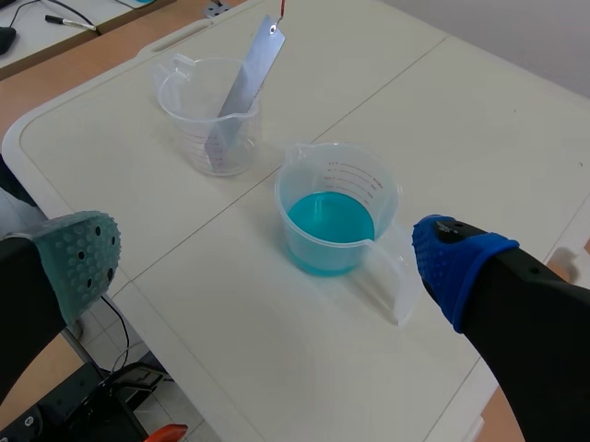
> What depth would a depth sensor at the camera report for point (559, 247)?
Approximately 340mm.
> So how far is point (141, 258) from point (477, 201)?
Approximately 331mm.
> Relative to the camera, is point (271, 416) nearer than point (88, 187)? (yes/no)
Yes.
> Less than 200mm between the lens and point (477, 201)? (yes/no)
No.
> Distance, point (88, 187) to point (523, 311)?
Approximately 396mm.
